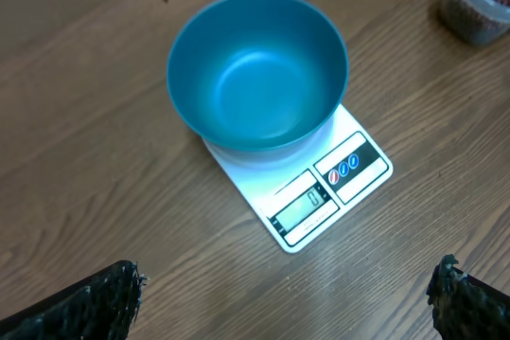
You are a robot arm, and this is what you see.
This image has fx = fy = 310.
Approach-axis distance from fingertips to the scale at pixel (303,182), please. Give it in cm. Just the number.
22.1
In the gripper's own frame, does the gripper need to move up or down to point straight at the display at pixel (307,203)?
down
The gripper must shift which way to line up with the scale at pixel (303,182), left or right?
right
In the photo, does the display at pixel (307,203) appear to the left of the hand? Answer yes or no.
no
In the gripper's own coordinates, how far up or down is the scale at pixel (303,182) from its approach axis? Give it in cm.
8.5 down
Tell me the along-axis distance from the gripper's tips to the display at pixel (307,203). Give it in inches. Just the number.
8.2
